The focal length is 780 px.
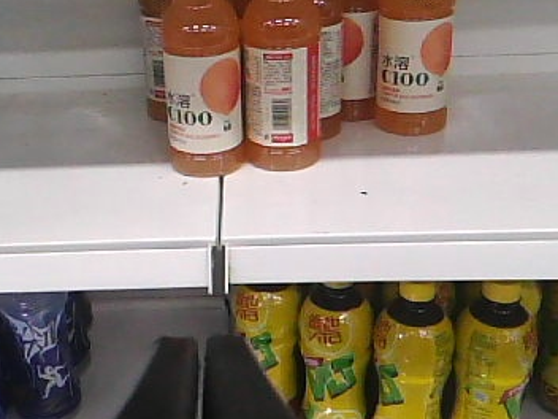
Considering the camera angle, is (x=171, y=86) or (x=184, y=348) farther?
(x=171, y=86)

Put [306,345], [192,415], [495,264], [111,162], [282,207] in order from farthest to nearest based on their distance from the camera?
[306,345] > [111,162] > [282,207] > [495,264] > [192,415]

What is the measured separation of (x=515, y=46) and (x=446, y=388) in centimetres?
36.8

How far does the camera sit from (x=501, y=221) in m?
0.579

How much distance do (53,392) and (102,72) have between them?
1.130ft

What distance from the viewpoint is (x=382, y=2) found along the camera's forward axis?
2.256 ft

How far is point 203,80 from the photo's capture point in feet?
1.999

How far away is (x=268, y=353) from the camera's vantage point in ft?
2.466

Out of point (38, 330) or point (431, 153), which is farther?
point (38, 330)

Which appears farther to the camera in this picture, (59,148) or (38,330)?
(38,330)

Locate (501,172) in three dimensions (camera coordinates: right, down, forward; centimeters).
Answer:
(17.6, -3.0, 65.0)

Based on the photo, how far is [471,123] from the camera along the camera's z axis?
741 mm

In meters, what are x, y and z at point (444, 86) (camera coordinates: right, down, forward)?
(0.145, -0.109, 0.714)

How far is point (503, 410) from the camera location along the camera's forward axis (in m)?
0.709

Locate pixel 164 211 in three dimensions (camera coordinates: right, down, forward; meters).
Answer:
(-0.089, 0.002, 0.598)

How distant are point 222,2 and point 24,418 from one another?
0.479 m

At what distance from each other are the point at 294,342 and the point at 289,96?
0.249 meters

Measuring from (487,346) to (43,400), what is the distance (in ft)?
1.431

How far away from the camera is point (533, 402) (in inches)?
32.97

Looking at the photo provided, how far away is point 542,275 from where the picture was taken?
0.570 meters

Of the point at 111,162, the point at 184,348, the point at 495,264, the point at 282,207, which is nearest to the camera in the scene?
the point at 184,348

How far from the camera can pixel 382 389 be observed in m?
0.720

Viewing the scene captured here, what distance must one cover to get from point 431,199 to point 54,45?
45.0cm
